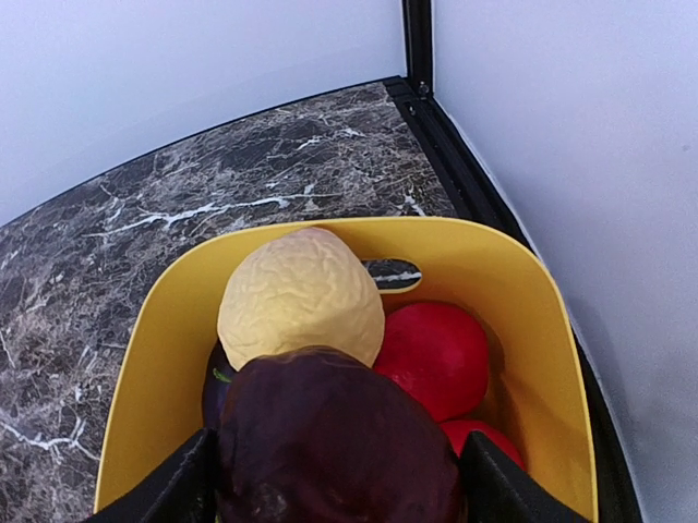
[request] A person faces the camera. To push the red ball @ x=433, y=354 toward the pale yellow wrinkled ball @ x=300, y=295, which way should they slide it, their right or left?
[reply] right
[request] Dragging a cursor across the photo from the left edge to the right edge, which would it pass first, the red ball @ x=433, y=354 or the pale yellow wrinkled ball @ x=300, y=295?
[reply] the pale yellow wrinkled ball
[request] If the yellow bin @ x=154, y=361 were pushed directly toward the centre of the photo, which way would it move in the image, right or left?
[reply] right
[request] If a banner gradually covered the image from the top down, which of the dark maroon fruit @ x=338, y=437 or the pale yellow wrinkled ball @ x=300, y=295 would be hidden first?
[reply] the pale yellow wrinkled ball
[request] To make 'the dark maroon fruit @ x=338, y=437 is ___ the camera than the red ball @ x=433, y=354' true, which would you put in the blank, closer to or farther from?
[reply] closer to
